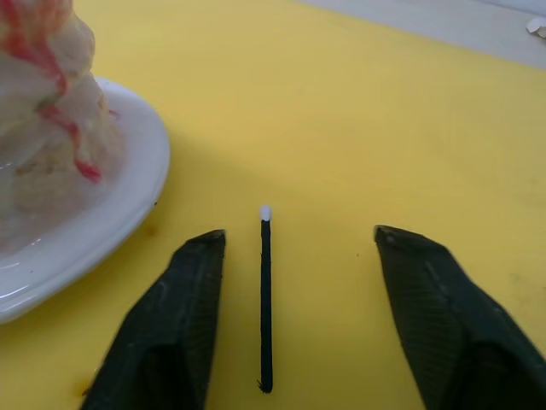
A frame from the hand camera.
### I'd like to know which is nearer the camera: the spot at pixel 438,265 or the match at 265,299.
spot at pixel 438,265

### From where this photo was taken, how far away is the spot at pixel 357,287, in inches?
3.8

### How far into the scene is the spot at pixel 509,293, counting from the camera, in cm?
9.9

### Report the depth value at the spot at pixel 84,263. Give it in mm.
87

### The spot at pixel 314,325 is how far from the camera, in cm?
9.0

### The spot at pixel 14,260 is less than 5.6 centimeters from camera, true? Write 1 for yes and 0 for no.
0

